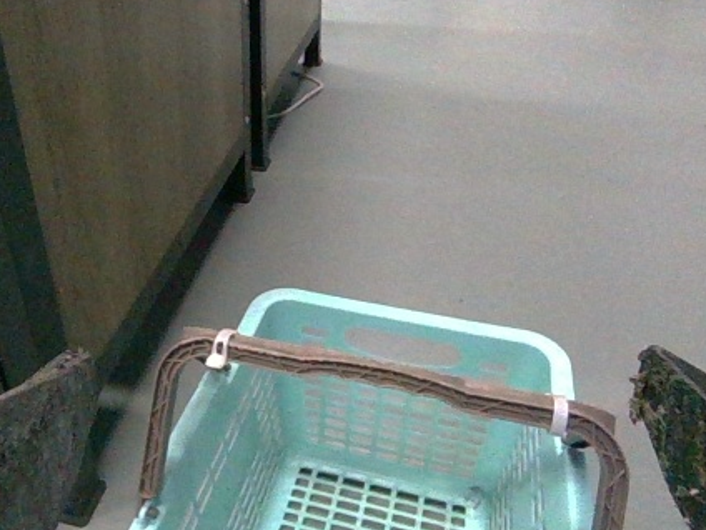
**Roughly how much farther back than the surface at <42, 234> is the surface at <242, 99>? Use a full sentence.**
The depth gap between the surface at <42, 234> and the farther surface at <242, 99> is 54.7 cm.

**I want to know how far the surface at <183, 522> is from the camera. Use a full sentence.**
The range from the camera to the surface at <183, 522> is 46.4 cm.

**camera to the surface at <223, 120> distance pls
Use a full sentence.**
The distance from the camera to the surface at <223, 120> comes out to 96.0 cm.

